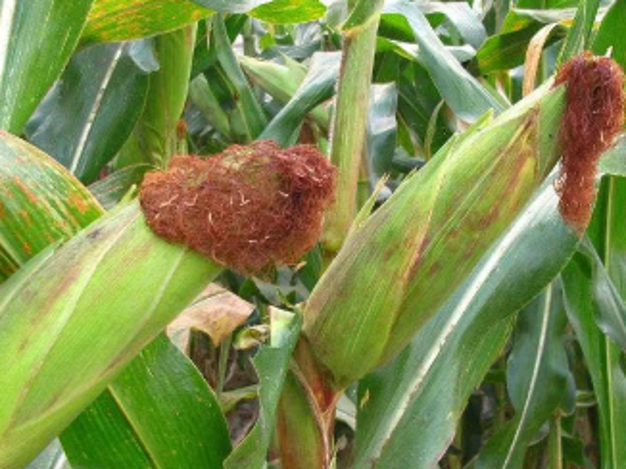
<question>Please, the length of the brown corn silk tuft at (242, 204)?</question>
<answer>9.2 centimetres</answer>
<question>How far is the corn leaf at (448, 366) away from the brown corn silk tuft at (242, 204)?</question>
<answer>26.9 centimetres</answer>
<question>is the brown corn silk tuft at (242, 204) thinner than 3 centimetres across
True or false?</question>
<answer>false</answer>
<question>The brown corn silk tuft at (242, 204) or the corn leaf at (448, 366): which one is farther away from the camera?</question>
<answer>the corn leaf</answer>
